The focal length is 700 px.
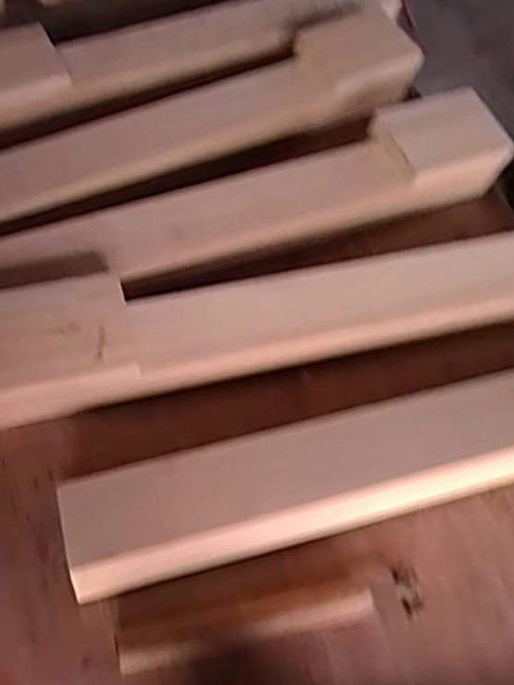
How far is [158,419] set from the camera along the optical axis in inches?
30.26

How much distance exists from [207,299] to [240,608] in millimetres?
308

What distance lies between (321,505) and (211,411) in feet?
0.61

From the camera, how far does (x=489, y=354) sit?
34.59 inches

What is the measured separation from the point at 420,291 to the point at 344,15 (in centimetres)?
50.7

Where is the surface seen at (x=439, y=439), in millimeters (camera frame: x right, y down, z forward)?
(175, 91, 707)

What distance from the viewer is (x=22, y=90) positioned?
0.90m

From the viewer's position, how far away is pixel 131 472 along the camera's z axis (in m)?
0.65

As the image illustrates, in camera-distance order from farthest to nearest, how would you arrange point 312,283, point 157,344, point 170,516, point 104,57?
point 104,57 > point 312,283 > point 157,344 > point 170,516

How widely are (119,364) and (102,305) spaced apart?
0.07 m

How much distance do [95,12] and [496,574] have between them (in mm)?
1170

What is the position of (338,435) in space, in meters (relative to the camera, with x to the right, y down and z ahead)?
(0.076, 0.087, 0.694)

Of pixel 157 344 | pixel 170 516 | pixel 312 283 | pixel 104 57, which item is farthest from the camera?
pixel 104 57

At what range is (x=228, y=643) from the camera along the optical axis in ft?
2.10

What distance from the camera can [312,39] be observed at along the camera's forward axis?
1001 millimetres

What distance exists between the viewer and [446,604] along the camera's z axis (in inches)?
27.87

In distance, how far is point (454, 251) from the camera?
849 mm

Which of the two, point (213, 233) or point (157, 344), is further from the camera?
point (213, 233)

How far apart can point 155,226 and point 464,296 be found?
36.8 cm

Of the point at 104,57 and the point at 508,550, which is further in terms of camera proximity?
the point at 104,57

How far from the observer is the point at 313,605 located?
660 mm

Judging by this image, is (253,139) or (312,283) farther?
(253,139)

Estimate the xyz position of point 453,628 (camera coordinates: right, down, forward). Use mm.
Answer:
(182, 266, 698)
